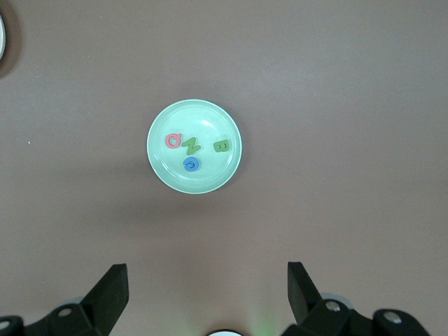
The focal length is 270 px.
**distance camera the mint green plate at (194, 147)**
Approximately 58.5 cm.

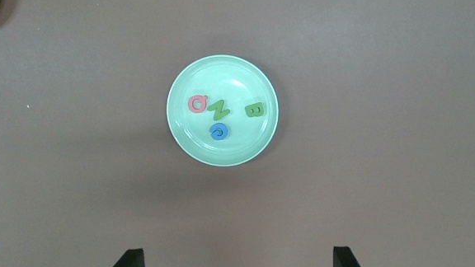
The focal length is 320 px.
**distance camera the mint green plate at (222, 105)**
Approximately 58.2 cm.

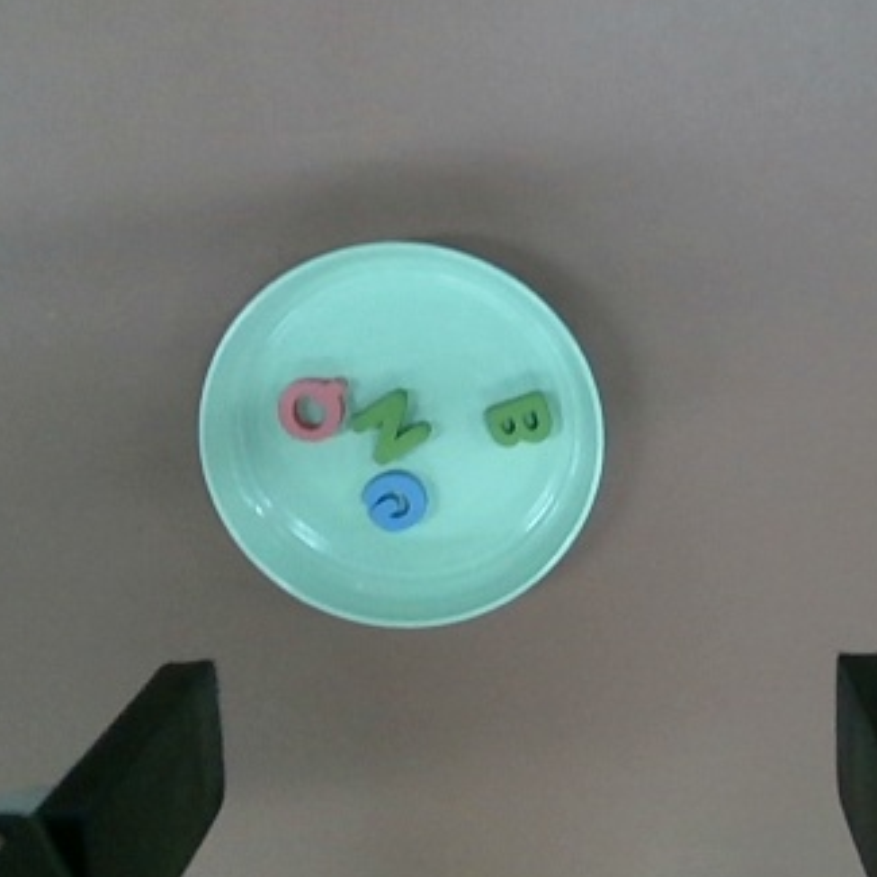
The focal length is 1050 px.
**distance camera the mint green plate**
Approximately 52.1 cm.

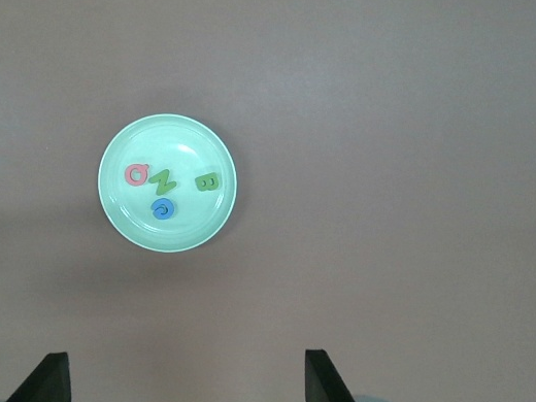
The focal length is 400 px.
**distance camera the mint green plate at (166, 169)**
Approximately 58.6 cm.

